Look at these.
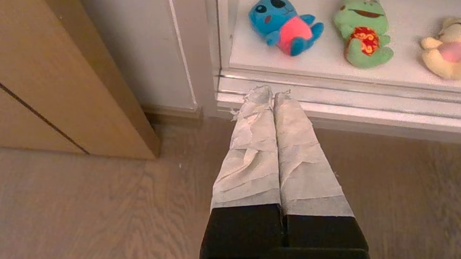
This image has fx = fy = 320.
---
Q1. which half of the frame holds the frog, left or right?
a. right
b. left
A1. a

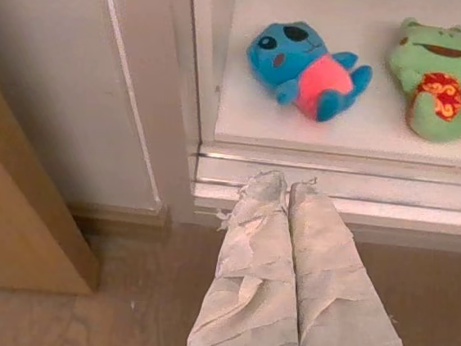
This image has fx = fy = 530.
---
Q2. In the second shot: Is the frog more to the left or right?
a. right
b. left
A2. a

